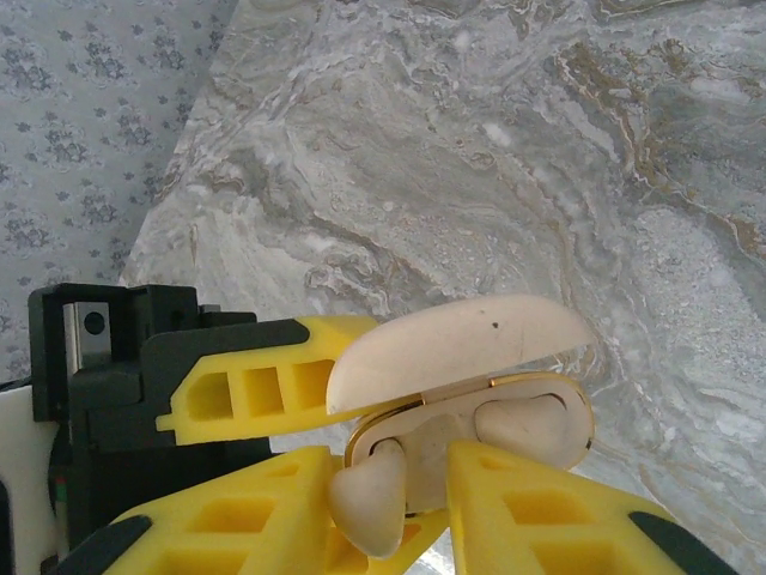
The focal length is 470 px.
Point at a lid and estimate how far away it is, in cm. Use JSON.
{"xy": [463, 340], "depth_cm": 8.5}
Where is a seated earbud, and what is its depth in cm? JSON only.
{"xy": [528, 428], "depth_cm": 9.4}
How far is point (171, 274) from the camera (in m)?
0.562
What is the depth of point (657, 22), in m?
0.356
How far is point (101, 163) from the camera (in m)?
0.599
